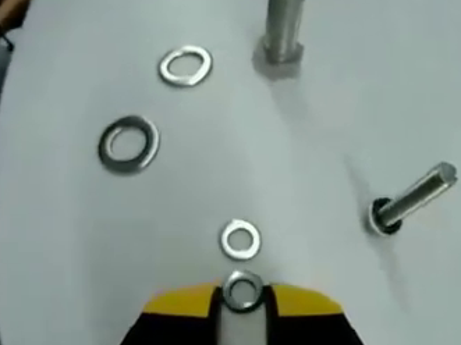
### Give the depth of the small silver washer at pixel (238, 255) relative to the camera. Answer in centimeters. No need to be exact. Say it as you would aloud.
Thirteen centimetres

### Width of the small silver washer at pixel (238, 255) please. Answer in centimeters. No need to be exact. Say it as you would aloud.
Two centimetres

